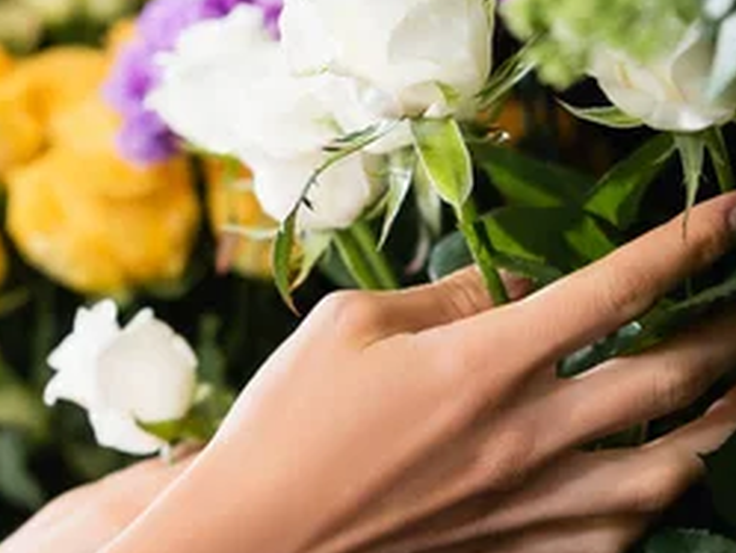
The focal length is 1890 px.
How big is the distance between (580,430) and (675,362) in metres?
0.03

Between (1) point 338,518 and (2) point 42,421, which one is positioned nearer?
(1) point 338,518

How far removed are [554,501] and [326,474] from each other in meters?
0.06

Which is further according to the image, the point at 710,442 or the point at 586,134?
the point at 586,134

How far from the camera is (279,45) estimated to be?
1.60ft

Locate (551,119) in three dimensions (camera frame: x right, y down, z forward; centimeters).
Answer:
(6, -5, 64)

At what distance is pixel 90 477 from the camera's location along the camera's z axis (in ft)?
2.73

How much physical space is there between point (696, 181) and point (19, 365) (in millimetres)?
470

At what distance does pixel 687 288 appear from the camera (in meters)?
0.48

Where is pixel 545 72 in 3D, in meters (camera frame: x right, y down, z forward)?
(0.03, -0.04, 0.34)

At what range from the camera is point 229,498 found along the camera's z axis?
1.52ft

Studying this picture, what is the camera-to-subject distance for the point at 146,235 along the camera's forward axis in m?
0.75

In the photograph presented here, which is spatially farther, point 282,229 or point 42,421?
point 42,421

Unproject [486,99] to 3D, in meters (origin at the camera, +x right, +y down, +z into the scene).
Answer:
(0.03, -0.04, 0.45)

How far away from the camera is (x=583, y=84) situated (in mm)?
597

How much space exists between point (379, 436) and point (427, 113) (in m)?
0.08

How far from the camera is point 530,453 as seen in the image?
468 millimetres

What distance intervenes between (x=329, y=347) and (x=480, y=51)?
0.08m

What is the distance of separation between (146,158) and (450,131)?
28 cm

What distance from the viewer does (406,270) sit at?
0.61m

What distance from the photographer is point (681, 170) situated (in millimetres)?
520

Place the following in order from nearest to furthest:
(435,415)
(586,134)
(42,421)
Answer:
1. (435,415)
2. (586,134)
3. (42,421)

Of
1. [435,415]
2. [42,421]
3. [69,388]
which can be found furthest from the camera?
[42,421]
